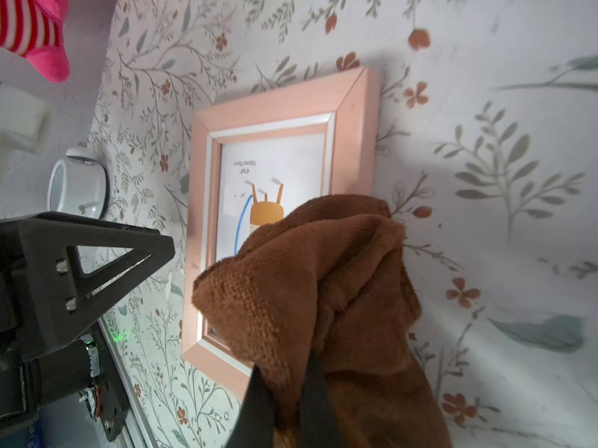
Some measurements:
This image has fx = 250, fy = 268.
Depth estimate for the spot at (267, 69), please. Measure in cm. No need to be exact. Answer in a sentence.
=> The spot at (267, 69) lies at roughly 19 centimetres from the camera.
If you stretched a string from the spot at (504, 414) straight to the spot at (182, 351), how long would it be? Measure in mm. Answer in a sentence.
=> The direct distance between the spot at (504, 414) and the spot at (182, 351) works out to 211 millimetres.
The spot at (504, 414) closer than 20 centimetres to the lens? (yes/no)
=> yes
